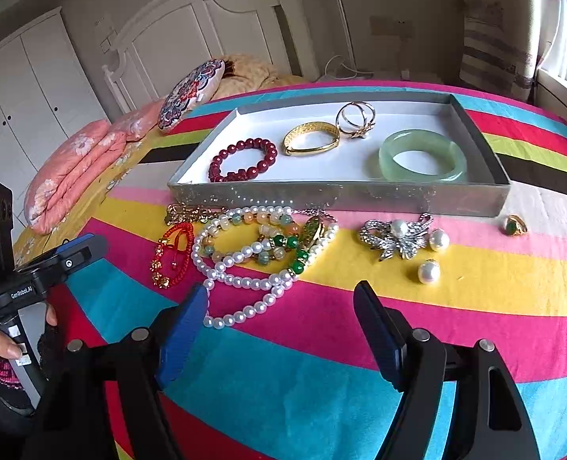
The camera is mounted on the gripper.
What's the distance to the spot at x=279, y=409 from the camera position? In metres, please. Somewhere near 0.103 m.
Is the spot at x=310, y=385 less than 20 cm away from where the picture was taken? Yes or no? Yes
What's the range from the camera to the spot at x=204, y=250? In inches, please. Around 7.4 in.
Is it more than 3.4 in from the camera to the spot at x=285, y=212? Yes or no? Yes
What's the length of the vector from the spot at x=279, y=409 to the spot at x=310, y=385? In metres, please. Just about 0.022 m.
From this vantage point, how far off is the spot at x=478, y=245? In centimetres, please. I'd estimate 12.7 cm.
